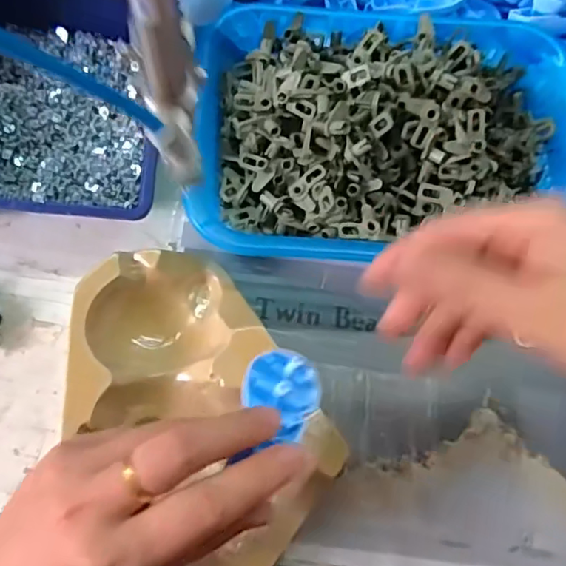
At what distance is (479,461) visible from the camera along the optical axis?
1.246 ft

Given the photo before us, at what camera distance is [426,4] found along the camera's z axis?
42.4cm

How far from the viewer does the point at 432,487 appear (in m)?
0.37

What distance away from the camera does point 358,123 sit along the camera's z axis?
1.168 ft

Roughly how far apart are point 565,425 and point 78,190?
364 mm

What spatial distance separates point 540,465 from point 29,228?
381 mm

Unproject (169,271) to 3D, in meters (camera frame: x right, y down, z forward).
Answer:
(-0.074, -0.008, 0.358)

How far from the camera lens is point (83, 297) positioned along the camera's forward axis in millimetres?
327

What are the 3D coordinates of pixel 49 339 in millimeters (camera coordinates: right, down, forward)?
(-159, 39, 369)

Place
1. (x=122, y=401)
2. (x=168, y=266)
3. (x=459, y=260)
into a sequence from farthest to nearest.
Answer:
(x=168, y=266) → (x=122, y=401) → (x=459, y=260)

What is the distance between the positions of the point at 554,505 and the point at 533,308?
20.2 cm

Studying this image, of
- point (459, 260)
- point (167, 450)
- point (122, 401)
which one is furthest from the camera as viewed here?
point (122, 401)

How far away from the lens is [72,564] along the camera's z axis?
0.19 metres

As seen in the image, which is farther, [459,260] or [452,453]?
[452,453]

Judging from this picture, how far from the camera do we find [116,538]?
0.629 ft

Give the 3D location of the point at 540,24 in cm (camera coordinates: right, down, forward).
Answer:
(17.9, -18.1, 41.3)

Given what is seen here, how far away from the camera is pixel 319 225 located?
0.36 meters

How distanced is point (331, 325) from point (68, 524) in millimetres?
238

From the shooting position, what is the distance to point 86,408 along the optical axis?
1.014 feet

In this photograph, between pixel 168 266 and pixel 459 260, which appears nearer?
pixel 459 260

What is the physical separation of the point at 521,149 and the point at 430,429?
0.20 metres

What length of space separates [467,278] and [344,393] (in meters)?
0.15

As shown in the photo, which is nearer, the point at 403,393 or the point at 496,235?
the point at 496,235
